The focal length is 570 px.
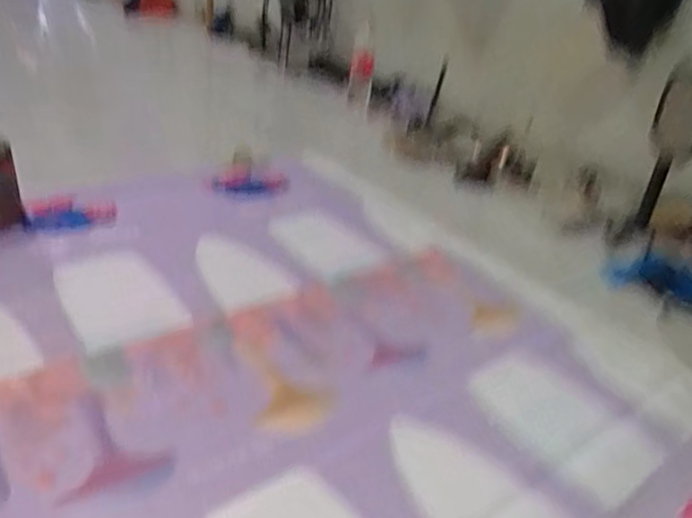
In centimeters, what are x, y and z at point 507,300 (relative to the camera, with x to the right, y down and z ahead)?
(29.6, 7.6, 104.9)

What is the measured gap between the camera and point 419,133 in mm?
1958

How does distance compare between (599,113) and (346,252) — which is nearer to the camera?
(346,252)

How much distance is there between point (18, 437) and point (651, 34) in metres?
1.68

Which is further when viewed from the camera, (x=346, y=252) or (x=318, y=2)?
(x=318, y=2)

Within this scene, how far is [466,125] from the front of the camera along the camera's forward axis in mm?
2072

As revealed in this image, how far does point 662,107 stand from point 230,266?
1072 millimetres

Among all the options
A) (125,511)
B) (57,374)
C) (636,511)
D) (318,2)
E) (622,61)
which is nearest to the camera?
(125,511)

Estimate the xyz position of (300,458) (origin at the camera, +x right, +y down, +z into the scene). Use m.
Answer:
(-0.056, 0.248, 0.713)

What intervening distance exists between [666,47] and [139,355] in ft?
4.89

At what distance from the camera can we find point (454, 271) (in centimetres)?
110.1

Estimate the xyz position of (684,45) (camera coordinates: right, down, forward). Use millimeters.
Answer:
(855, -541, 1446)

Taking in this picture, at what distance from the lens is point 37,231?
108.6 centimetres

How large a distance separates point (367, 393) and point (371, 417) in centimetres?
4.3

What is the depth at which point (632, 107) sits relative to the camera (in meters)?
1.60

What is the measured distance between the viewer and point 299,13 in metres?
2.65

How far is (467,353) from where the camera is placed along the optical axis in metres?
0.92

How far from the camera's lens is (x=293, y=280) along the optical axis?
1.12 metres

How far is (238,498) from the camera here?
65.2 centimetres

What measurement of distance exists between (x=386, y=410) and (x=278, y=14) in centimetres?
229.5

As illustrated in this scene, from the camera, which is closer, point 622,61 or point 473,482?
point 473,482

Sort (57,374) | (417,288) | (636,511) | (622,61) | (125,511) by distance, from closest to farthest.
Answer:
(125,511)
(636,511)
(57,374)
(417,288)
(622,61)

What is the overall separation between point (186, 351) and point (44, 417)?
0.20m
